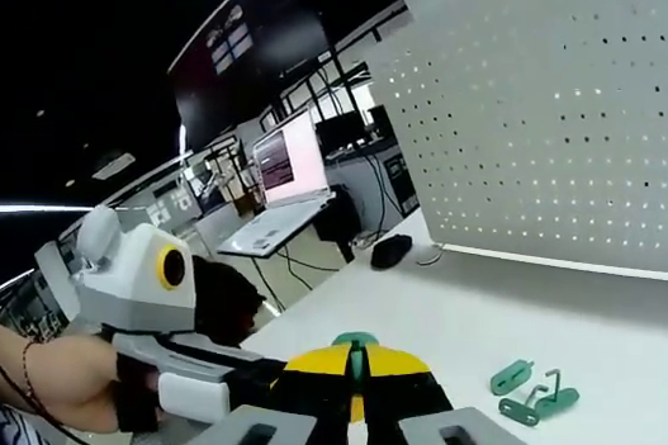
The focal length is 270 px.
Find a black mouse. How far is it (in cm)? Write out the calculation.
Location: (391, 250)
Edge pixels: (371, 262), (413, 241)
Span in the image = sqrt((413 - 371)^2 + (262 - 241)^2) = 47 px
Actual span: about 9.5 cm
Distance = focal length * actual span / span in the image = 270 * 9.5 / 47 = 54.6 cm
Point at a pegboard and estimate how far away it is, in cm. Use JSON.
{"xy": [564, 103], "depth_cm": 20.4}
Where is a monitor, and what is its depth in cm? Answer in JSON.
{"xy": [285, 155], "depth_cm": 76.1}
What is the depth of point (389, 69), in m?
0.365
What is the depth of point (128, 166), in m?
4.223
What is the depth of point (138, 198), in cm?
437.9
